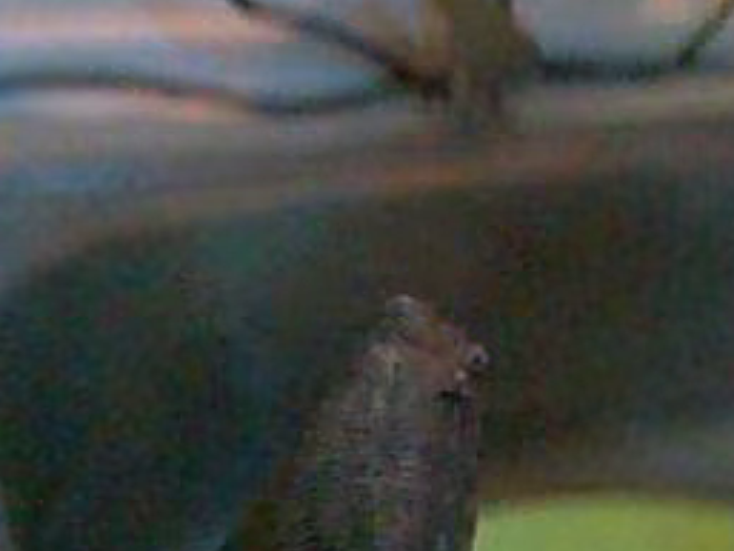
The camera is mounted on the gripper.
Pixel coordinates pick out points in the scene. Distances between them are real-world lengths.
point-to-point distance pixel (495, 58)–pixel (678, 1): 0.17 m
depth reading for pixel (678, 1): 0.60 m
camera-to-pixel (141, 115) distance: 0.50 m
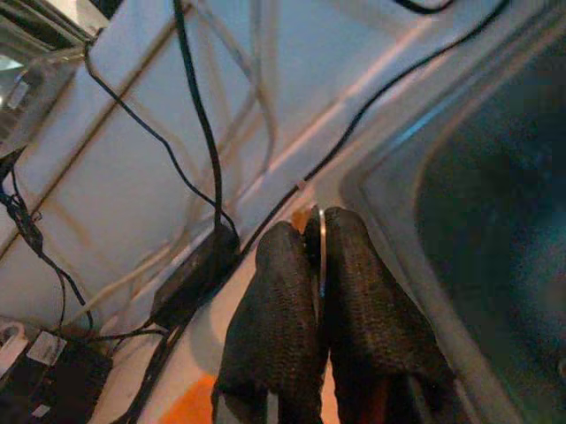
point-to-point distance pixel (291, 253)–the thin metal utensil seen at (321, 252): 0.01 m
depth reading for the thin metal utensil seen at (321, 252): 0.08 m
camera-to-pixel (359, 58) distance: 0.34 m
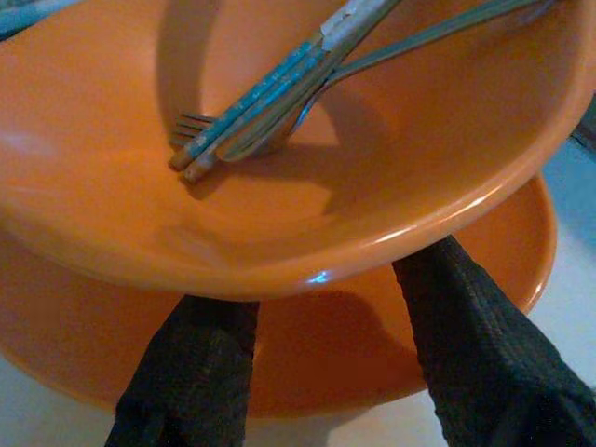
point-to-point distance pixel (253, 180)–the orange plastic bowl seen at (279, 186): 0.01 m
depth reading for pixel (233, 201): 0.14 m
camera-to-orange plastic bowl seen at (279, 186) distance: 0.14 m
